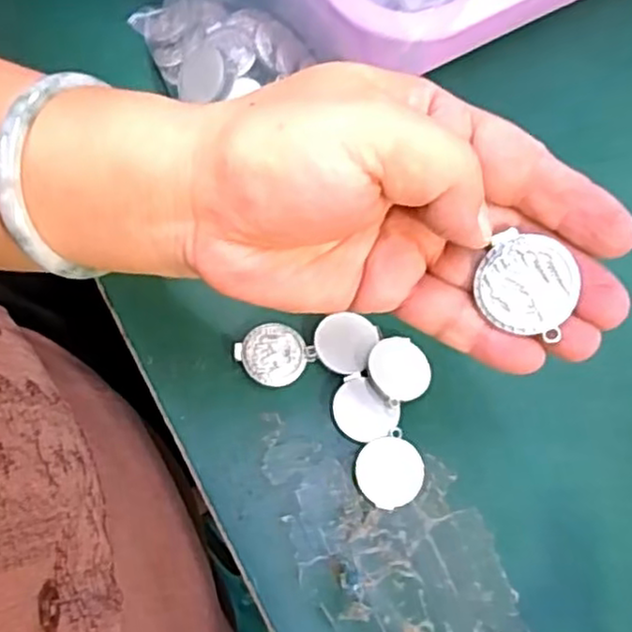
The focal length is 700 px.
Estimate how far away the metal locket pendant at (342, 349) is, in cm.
32.0
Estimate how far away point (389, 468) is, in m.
0.301
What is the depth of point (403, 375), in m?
0.314
